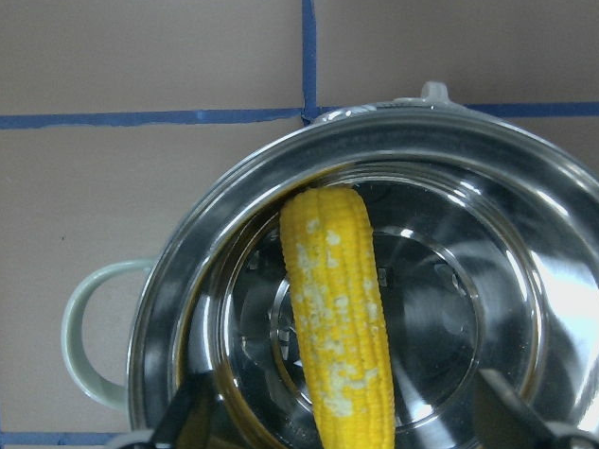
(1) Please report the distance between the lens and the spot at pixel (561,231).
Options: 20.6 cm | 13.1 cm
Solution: 20.6 cm
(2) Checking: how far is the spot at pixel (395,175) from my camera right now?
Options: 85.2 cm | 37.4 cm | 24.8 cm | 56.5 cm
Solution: 24.8 cm
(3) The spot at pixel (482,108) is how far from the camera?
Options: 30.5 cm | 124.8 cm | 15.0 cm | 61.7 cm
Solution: 30.5 cm
